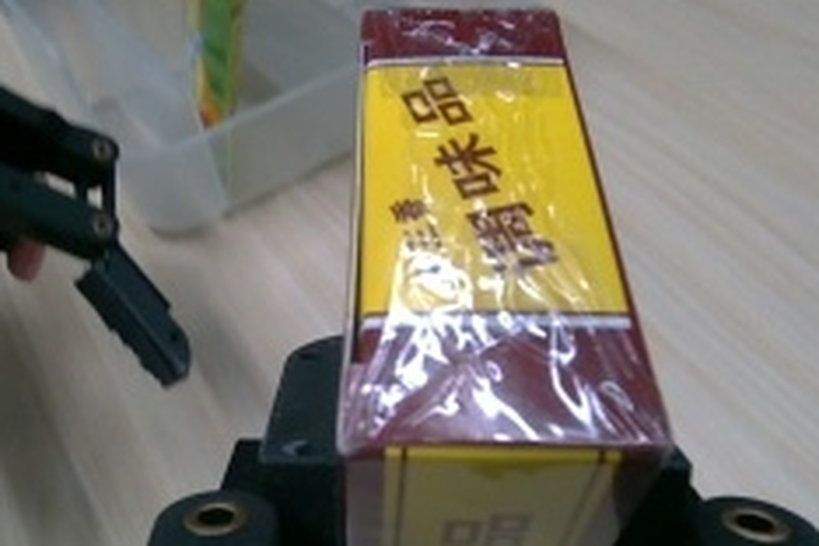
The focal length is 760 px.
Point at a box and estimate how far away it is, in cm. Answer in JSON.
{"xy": [505, 439], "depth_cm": 5.6}
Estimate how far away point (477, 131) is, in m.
0.077
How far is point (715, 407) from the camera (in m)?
0.264
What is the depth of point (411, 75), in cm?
8.3
